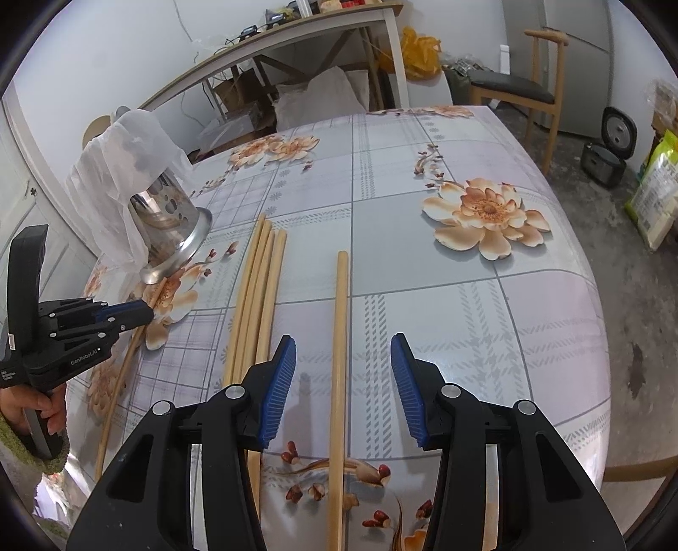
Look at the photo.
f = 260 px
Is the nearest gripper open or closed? It is open.
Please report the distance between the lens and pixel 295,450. Approximately 0.116 m.
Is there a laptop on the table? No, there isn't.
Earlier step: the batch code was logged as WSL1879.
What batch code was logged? The logged batch code was WSL1879.
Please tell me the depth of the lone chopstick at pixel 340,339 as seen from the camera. Approximately 0.146 m.
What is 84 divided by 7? It is 12.
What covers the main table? A plaid, floral tablecloth.
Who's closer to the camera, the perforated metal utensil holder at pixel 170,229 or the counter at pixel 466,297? The counter.
